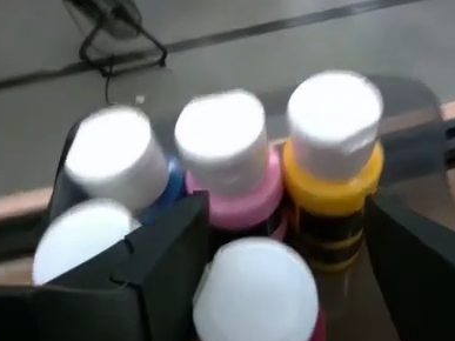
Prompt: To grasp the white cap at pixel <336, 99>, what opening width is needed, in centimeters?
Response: Somewhere near 2.5 centimeters.

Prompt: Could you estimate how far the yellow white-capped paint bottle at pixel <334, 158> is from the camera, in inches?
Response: Close to 4.2 inches.

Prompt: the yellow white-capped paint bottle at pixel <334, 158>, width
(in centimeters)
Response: The yellow white-capped paint bottle at pixel <334, 158>: about 3.0 centimeters.

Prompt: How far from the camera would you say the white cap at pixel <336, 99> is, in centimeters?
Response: Around 10.9 centimeters.

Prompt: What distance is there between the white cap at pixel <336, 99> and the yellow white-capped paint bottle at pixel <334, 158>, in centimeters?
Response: I'd say 1.7 centimeters.

